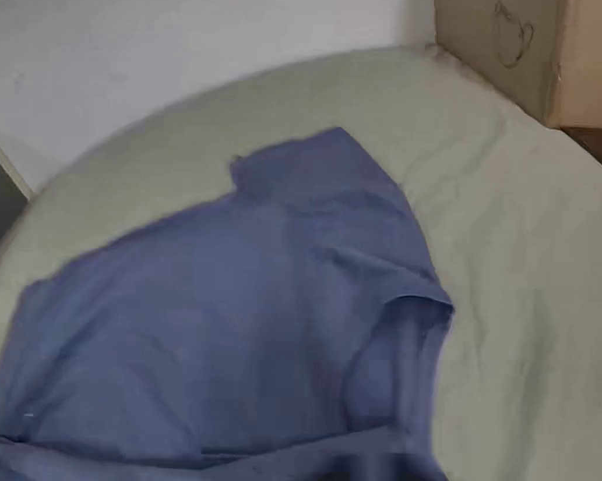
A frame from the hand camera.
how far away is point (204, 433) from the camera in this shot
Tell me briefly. About 20.9 cm.
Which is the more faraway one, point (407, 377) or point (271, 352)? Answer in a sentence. That would be point (271, 352).
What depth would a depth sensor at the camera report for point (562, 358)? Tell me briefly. Approximately 17.1 cm.
